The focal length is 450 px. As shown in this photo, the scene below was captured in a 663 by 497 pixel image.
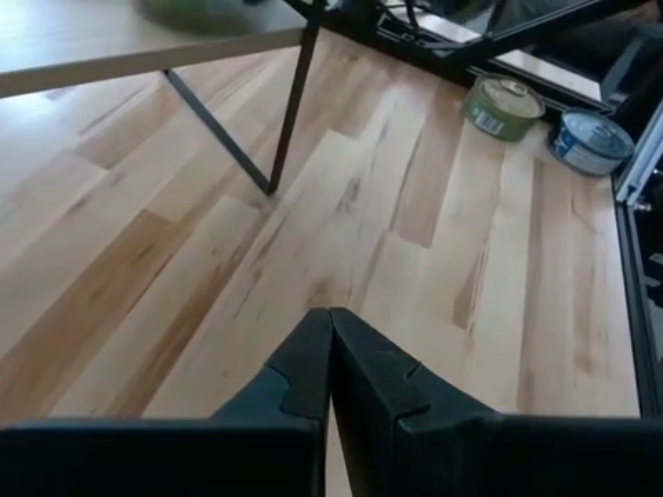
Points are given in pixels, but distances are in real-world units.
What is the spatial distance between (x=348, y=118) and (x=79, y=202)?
0.285 metres

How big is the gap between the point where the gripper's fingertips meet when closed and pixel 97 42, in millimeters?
192

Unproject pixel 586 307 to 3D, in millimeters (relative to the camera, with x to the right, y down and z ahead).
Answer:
(219, 51, 404)

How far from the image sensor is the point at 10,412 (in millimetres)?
226

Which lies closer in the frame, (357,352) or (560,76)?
(357,352)

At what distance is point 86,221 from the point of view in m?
0.313

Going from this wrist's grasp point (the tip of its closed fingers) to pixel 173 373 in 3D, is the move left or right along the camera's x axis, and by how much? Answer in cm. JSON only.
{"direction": "left", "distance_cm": 9.7}

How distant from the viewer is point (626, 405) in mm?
350

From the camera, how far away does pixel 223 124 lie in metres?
0.422

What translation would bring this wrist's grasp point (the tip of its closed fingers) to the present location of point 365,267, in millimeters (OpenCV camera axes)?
(26, -5, 252)

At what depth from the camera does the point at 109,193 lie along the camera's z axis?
0.334 meters

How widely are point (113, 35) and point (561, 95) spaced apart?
1.919 ft

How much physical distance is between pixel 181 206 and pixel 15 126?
15.9 cm

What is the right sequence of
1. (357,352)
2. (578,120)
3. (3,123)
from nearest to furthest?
(357,352) → (3,123) → (578,120)

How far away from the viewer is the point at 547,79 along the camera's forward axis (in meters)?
0.633

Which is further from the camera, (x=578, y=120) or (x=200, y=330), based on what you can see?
(x=578, y=120)

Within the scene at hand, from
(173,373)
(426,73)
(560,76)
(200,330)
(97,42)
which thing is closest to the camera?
(97,42)

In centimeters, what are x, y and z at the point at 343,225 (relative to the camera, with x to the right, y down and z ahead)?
(0.9, -1.9, 38.3)

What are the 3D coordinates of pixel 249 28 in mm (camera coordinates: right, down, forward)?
(-48, -127, 255)

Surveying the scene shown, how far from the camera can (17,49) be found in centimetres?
18.8

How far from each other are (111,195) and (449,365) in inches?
11.18

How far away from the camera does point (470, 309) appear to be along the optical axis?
14.41 inches

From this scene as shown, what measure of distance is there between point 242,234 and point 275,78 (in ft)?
0.758

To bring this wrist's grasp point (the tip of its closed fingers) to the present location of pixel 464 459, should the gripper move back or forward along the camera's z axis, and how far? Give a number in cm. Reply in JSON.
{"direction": "back", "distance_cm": 6.8}

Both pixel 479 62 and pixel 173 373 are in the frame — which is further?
pixel 479 62

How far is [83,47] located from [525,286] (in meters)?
0.369

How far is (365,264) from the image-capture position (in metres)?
0.364
